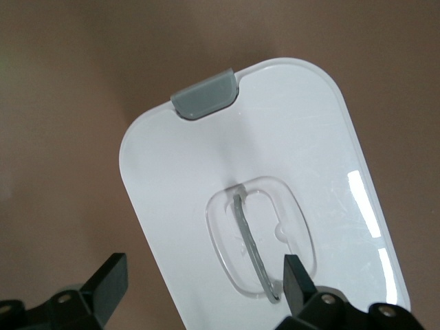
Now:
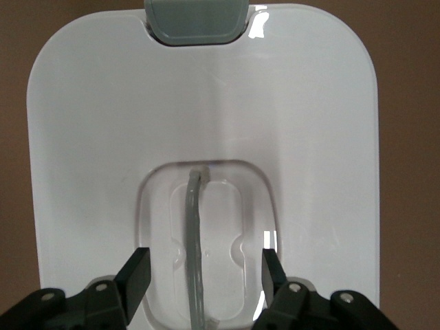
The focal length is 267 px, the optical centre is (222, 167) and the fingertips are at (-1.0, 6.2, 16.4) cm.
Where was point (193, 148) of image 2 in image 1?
[231, 178]
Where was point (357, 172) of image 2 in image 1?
[344, 160]
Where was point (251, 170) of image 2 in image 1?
[272, 179]
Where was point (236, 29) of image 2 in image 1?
[232, 94]
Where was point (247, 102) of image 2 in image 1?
[255, 138]
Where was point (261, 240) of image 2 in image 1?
[294, 222]
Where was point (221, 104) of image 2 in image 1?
[238, 145]
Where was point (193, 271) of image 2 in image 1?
[253, 254]
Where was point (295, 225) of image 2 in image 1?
[312, 207]
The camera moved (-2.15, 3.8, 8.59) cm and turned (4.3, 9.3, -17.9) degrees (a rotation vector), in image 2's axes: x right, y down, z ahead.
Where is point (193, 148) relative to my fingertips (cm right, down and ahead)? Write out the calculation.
Same point in image 1: (231, 178)
Lens distortion: small
Without the rotation = (231, 178) rotated by (-4.3, -9.3, 17.9) degrees = (181, 194)
Disparity in y = 194 - 148 = 46 px
Pixels from centre = 194 - 167 = 27 px
Depth = (focal length * move down - pixels from centre * move ahead) / disparity = (267 * 3.8 - 27 * 8.59) / 46 = (1014.6 - 231.93) / 46 = 782.67 / 46 = 17.0 cm
Right of the camera = (x - centre x) * depth / focal length = (193 - 222) * 17.0 / 267 = -1.8 cm
Down from the camera = (y - centre y) * depth / focal length = (148 - 167) * 17.0 / 267 = -1.2 cm
Offset = (right, down, depth) - fingertips = (-1.8, -1.2, 17.0) - (-1.0, 6.2, 16.4) = (-0.8, -7.4, 0.6) cm
Between the fingers? no
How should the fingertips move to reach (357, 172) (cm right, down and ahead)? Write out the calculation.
Same point in image 1: (344, 160)
Lens distortion: small
Without the rotation = (344, 160) rotated by (-4.3, -9.3, 17.9) degrees = (289, 209)
Disparity in x = 289 - 357 = -68 px
Pixels from centre = 289 - 222 = 67 px
Depth = (focal length * move right - pixels from centre * move ahead) / disparity = (267 * (-2.15) - 67 * 8.59) / (-68) = (-574.05 - 575.53) / (-68) = -1149.58 / (-68) = 16.9 cm
Right of the camera = (x - centre x) * depth / focal length = (357 - 222) * 16.9 / 267 = 8.5 cm
Down from the camera = (y - centre y) * depth / focal length = (172 - 167) * 16.9 / 267 = 0.3 cm
Offset = (right, down, depth) - fingertips = (8.5, 0.3, 16.9) - (-1.0, 6.2, 16.4) = (9.5, -5.9, 0.5) cm
Between the fingers? no
